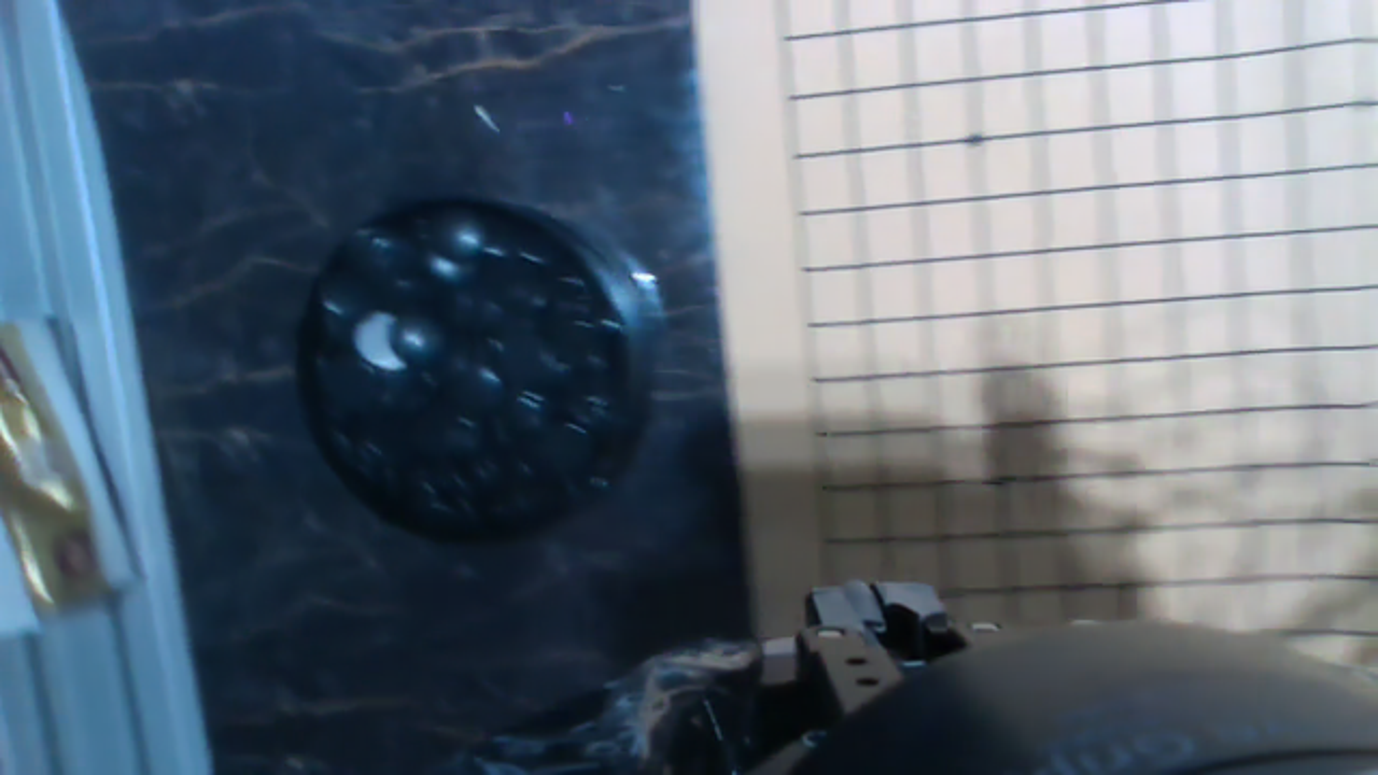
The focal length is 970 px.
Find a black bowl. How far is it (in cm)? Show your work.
Position in the image: (476, 369)
Opposite edges: (298, 351), (649, 389)
Apparent span = √((649 − 298)² + (389 − 351)²) = 353 px
Real span ≈ 13.2 cm
Distance = focal length × real span / apparent span = 970 × 13.2 / 353 = 36.3 cm
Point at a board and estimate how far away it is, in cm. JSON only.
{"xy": [1034, 323], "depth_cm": 39.0}
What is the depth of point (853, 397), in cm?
40.0
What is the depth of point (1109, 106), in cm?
37.9
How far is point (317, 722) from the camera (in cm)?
43.9
